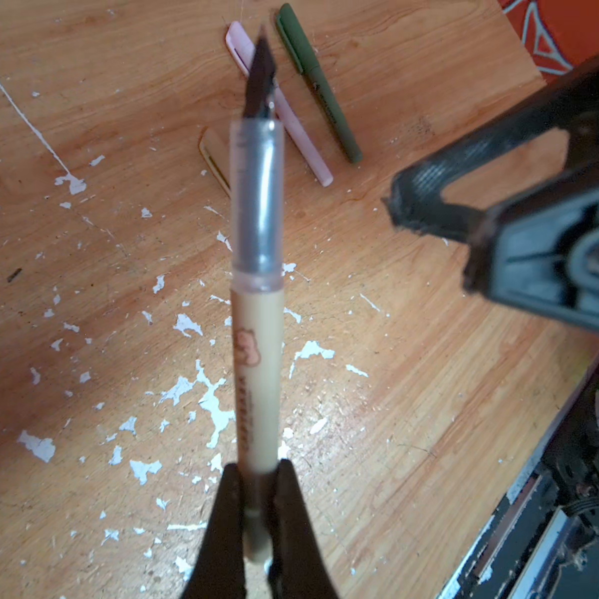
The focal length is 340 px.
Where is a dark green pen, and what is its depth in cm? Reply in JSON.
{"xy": [289, 26], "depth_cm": 28.1}
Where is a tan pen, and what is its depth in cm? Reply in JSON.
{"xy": [255, 132], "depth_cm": 6.0}
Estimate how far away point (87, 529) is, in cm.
17.5
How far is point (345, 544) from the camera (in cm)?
21.8
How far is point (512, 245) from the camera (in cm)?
6.1
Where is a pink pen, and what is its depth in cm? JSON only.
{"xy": [239, 42], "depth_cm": 26.0}
